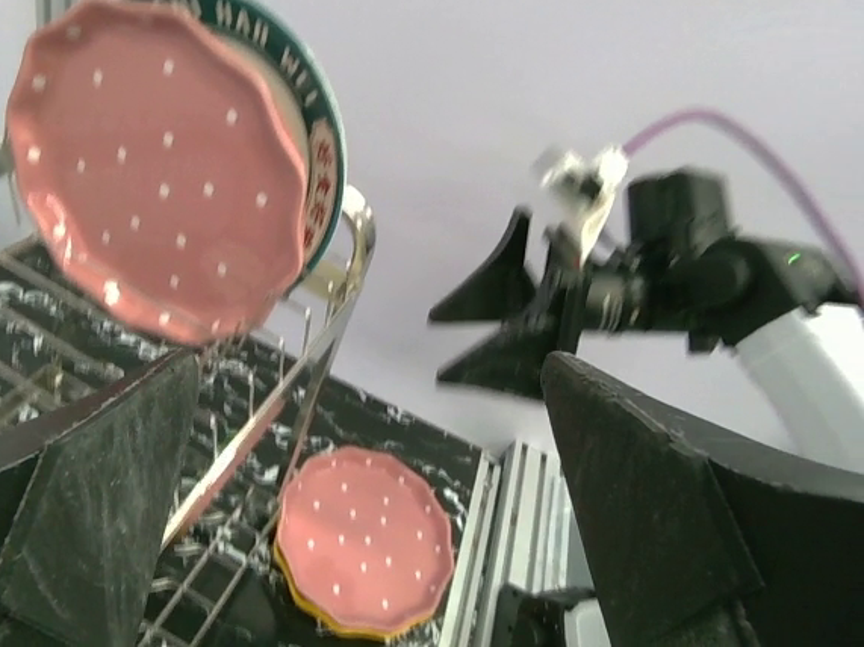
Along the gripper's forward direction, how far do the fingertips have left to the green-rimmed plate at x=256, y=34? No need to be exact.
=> 25 centimetres
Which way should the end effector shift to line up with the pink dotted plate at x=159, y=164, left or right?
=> left
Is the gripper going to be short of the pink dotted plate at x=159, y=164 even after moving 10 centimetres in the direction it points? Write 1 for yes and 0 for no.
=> 1
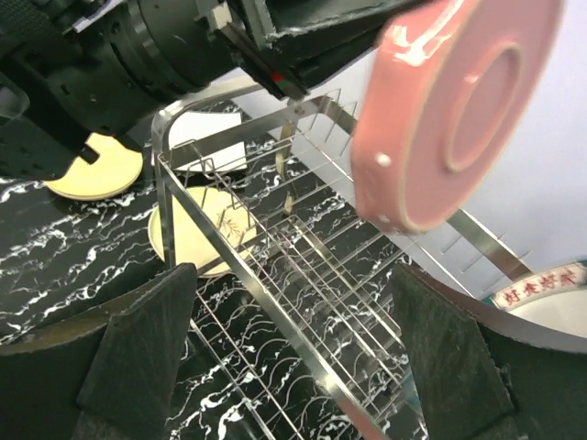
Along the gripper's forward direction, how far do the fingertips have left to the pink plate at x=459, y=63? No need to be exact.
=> 9 centimetres
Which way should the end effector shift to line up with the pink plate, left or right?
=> right
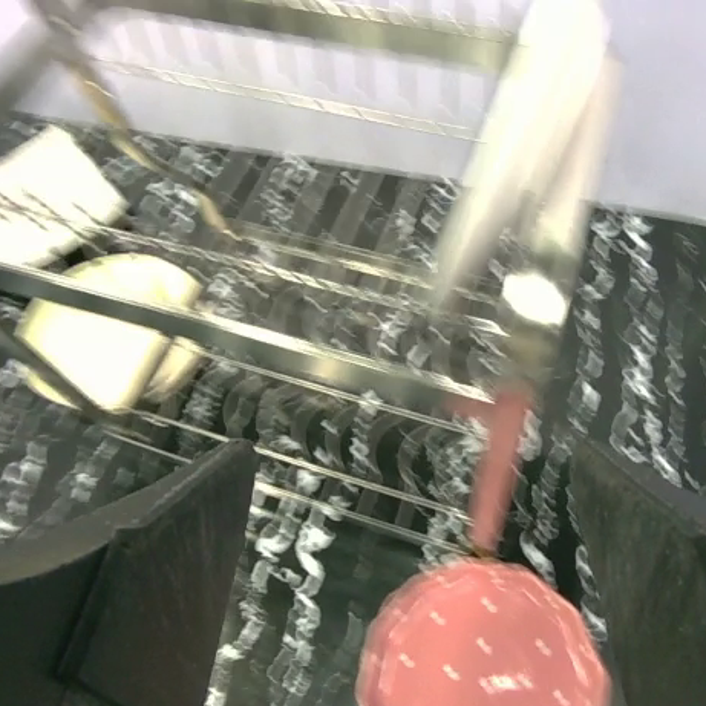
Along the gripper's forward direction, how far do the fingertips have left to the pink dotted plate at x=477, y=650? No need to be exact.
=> 7 centimetres
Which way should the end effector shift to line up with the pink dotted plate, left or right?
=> right
